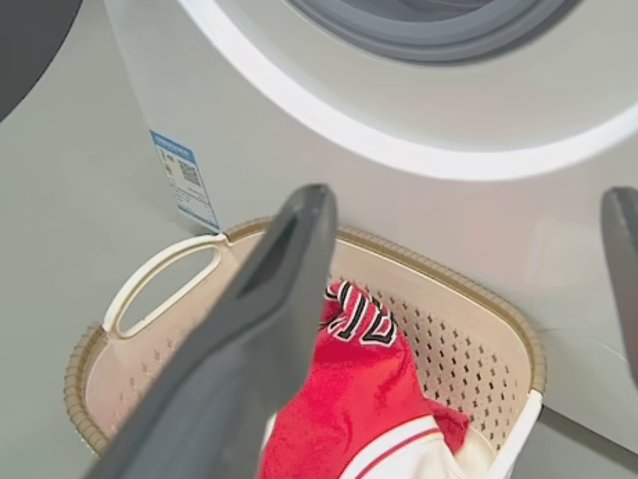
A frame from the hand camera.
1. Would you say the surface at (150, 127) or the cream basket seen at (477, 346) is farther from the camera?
surface at (150, 127)
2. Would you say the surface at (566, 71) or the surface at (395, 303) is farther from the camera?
surface at (395, 303)
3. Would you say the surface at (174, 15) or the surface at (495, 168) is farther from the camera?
surface at (174, 15)
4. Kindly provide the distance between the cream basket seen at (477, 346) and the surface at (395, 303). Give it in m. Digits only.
0.071
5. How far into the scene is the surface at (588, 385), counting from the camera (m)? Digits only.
0.435
